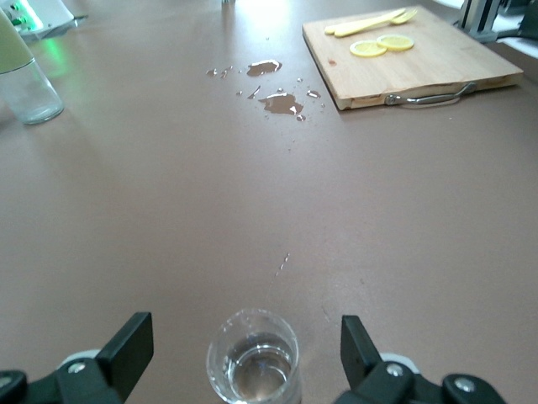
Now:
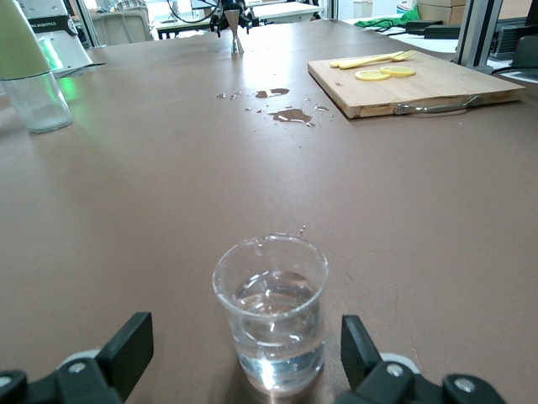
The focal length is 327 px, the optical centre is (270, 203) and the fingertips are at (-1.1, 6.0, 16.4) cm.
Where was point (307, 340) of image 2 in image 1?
[289, 390]
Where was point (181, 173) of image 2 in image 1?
[174, 182]
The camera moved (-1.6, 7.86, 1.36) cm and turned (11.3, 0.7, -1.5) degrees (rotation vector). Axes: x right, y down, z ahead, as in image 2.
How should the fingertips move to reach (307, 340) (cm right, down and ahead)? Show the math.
Same point in image 1: (289, 390)
Lens distortion: small
With the camera's turn undone = (289, 390) rotated by (-11.3, -0.7, 1.5) degrees = (281, 488)
Disparity in y = 488 - 340 = 148 px
Pixels from centre = 488 - 203 = 285 px
Depth = (focal length * move down - pixels from centre * move ahead) / disparity = (327 * 7.86 - 285 * 1.36) / 148 = (2570.22 - 387.6) / 148 = 2182.62 / 148 = 14.7 cm
Right of the camera = (x - centre x) * depth / focal length = (307 - 270) * 14.7 / 327 = 1.7 cm
Down from the camera = (y - centre y) * depth / focal length = (340 - 203) * 14.7 / 327 = 6.2 cm
Offset = (right, down, depth) - fingertips = (1.7, 6.2, 14.7) - (-1.1, 6.0, 16.4) = (2.8, 0.2, -1.7) cm
Would closing now pinch that exact spot? maybe
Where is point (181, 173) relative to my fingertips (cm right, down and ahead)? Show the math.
Same point in image 1: (174, 182)
Lens distortion: small
With the camera's turn undone = (174, 182) rotated by (-11.3, -0.7, 1.5) degrees = (169, 244)
Disparity in y = 244 - 173 = 71 px
Pixels from centre = 244 - 203 = 41 px
Depth = (focal length * move down - pixels from centre * move ahead) / disparity = (327 * 7.86 - 41 * 1.36) / 71 = (2570.22 - 55.76) / 71 = 2514.46 / 71 = 35.4 cm
Right of the camera ≈ -9.8 cm
Down from the camera ≈ -3.2 cm
Offset = (right, down, depth) - fingertips = (-9.8, -3.2, 35.4) - (-1.1, 6.0, 16.4) = (-8.7, -9.2, 19.0) cm
Would closing now pinch that exact spot? no
